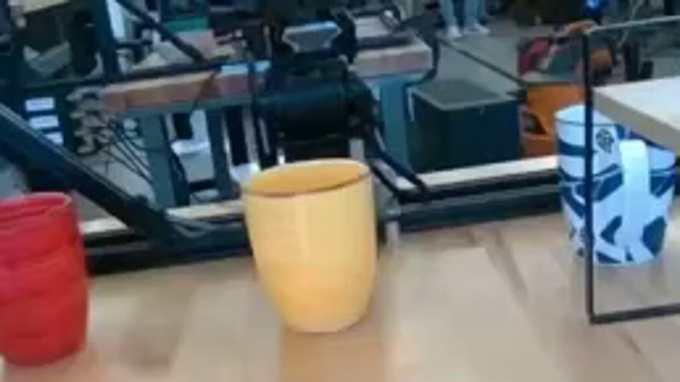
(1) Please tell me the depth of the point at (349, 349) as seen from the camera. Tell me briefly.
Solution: Its depth is about 537 millimeters.
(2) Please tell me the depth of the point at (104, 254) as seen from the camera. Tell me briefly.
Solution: Its depth is about 744 millimeters.
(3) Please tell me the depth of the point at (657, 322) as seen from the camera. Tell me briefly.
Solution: Its depth is about 522 millimeters.
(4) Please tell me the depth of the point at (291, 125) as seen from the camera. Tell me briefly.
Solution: Its depth is about 721 millimeters.
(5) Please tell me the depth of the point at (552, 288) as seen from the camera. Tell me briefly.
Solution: Its depth is about 590 millimeters.
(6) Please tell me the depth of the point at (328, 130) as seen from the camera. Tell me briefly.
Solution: Its depth is about 736 millimeters.
